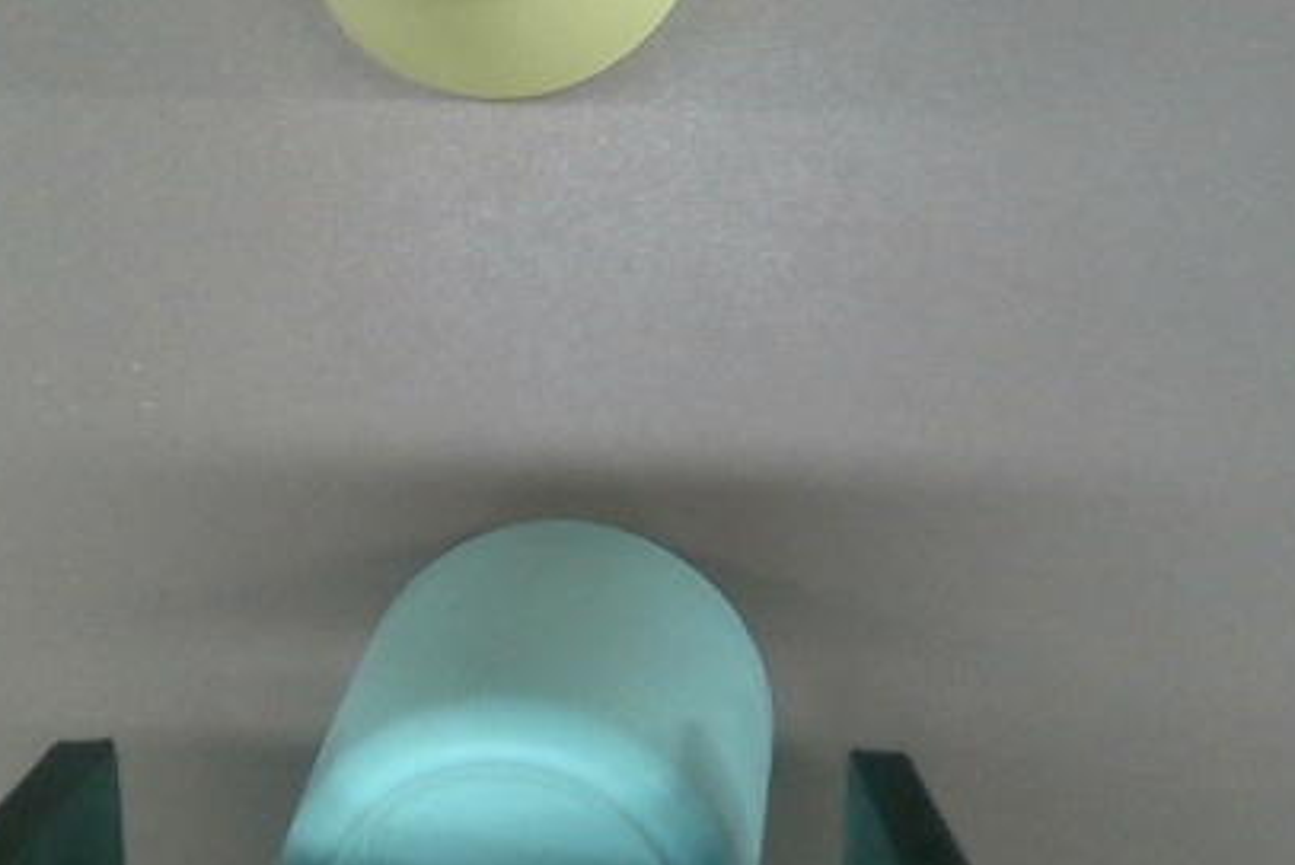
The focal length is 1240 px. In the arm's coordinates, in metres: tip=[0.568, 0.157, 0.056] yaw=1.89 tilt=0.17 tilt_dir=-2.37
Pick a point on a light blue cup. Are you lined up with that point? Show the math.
Light blue cup: pixel (521, 853)
Going straight down, the gripper lands at: (494, 783)
Error right in the image ~ 0.007 m
Error up in the image ~ 0.001 m
Image right, in the arm's axes = (cos(yaw), sin(yaw)) = (cos(1.89), sin(1.89)) = (-0.314, 0.949)
Image up, in the arm's axes = (-sin(yaw), cos(yaw)) = (-0.949, -0.314)
Move = error right * image right + error up * image up = 0.007 * (-0.314, 0.949) + 0.001 * (-0.949, -0.314) = (-0.003, 0.006) m
New position = tip + move = (0.568, 0.157) + (-0.003, 0.006) = (0.565, 0.163) m
Length of the move = sqrt((-0.003)**2 + 0.006**2) = 0.007 m
Lined up (within 0.02 m)? 0.007 < 0.02, so yes
